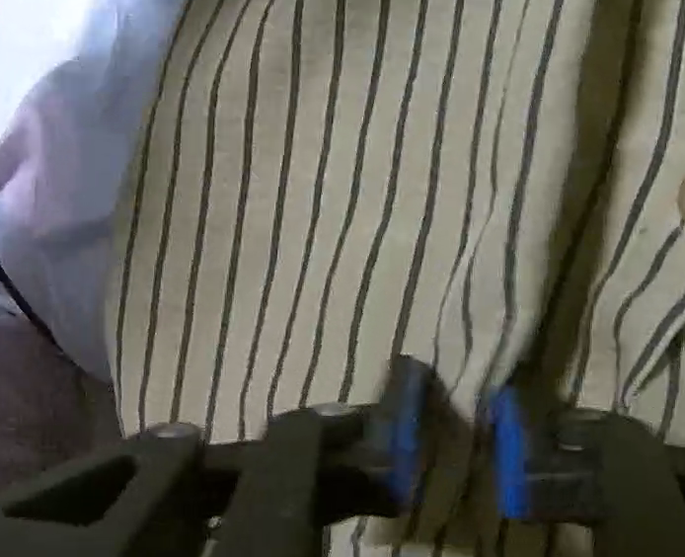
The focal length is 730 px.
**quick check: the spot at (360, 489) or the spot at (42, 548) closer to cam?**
spot at (42, 548)

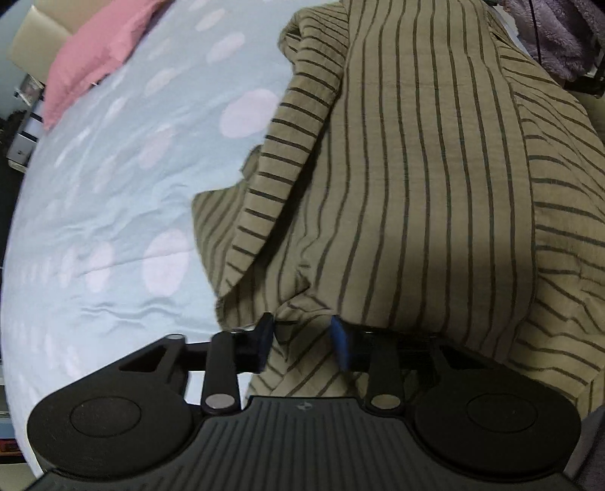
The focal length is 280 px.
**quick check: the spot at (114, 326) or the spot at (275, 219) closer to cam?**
spot at (275, 219)

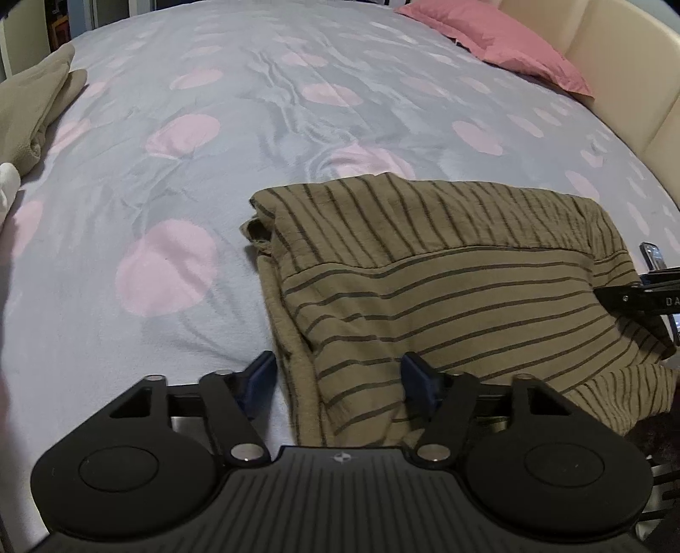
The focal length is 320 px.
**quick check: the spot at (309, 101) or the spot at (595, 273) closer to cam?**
spot at (595, 273)

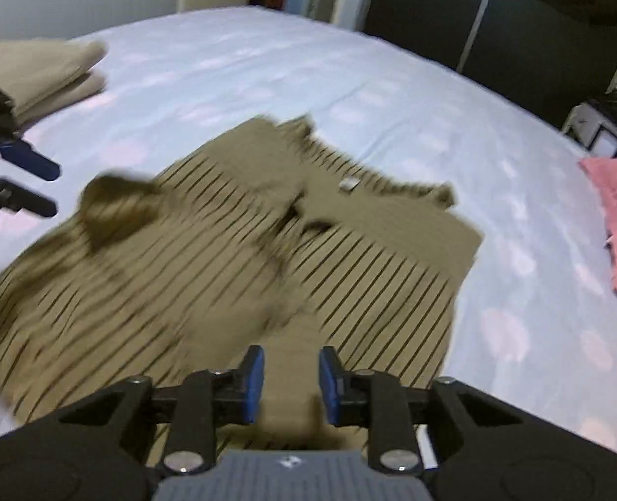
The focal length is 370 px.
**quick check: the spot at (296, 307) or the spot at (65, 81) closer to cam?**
spot at (296, 307)

